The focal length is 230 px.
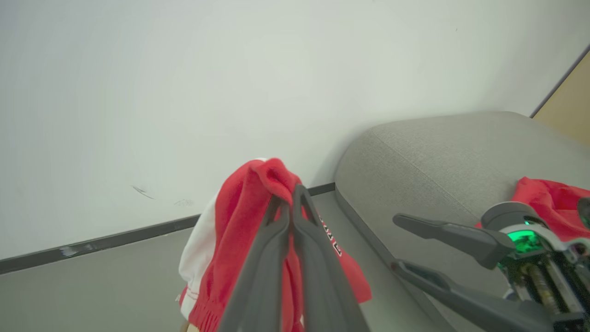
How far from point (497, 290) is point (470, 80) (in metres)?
0.72

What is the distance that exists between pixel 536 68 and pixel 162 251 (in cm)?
169.1

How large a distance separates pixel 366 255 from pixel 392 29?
616 mm

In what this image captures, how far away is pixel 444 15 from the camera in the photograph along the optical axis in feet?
1.78

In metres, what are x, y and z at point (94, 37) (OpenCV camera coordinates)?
(-0.280, -0.177, 0.300)

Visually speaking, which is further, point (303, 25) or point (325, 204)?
point (325, 204)

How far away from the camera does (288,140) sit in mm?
605

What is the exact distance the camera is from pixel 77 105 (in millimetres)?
344

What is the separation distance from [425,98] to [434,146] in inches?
11.00

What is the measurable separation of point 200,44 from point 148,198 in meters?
0.37

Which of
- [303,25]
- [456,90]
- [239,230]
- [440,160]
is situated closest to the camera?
[239,230]

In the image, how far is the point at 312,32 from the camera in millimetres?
434

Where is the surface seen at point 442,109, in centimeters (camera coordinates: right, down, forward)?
(55.8, -19.8, 83.8)

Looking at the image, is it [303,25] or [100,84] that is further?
[303,25]

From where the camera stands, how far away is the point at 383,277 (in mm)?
641

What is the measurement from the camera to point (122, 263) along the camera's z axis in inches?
21.18

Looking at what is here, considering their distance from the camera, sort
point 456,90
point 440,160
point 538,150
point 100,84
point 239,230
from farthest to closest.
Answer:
1. point 456,90
2. point 538,150
3. point 440,160
4. point 100,84
5. point 239,230

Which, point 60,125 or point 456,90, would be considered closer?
point 60,125

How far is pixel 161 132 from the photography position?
0.44 meters

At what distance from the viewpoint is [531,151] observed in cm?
62.9

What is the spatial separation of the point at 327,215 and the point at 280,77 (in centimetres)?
49.4

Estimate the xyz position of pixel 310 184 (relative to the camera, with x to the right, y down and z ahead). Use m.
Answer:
(0.057, 0.076, 0.785)

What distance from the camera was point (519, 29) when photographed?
0.72 m
